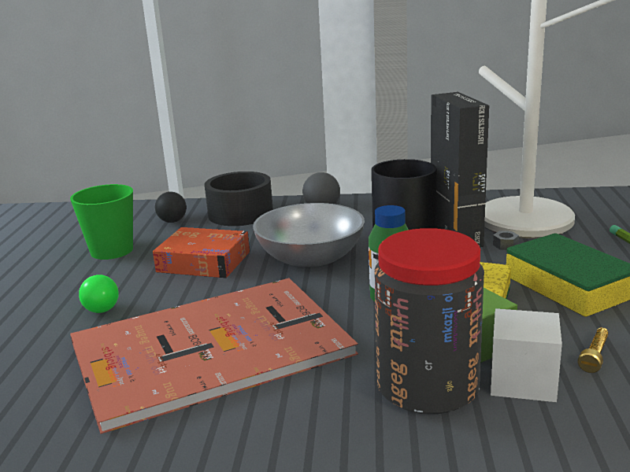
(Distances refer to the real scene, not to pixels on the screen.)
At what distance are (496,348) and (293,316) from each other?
0.697 ft

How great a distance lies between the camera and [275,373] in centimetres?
62.0

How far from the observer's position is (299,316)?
69.9 centimetres

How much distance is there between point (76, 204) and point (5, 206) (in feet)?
0.998

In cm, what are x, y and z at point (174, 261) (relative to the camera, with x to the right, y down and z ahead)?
(-16.2, 3.0, 82.5)

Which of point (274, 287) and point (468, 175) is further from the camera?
point (468, 175)

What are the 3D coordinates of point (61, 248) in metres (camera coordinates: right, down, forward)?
(-0.326, 0.017, 0.922)

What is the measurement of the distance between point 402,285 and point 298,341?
164 millimetres

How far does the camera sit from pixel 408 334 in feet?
1.760

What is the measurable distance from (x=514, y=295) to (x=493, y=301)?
0.114m

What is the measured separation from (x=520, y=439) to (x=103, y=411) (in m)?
0.325

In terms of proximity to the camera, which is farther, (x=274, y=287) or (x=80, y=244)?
(x=80, y=244)

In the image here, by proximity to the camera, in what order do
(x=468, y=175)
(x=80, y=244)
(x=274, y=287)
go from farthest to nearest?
(x=80, y=244)
(x=468, y=175)
(x=274, y=287)

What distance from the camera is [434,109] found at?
33.59 inches

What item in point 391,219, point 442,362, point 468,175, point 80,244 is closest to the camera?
point 442,362

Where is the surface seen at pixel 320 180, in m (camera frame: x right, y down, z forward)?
(0.008, -0.075, 0.972)

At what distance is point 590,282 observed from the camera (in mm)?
684

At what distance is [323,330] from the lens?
672 millimetres

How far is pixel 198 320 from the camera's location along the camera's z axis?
2.307 ft

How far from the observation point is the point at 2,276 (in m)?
0.853

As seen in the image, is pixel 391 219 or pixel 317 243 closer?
pixel 391 219

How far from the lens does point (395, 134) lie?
210.5cm
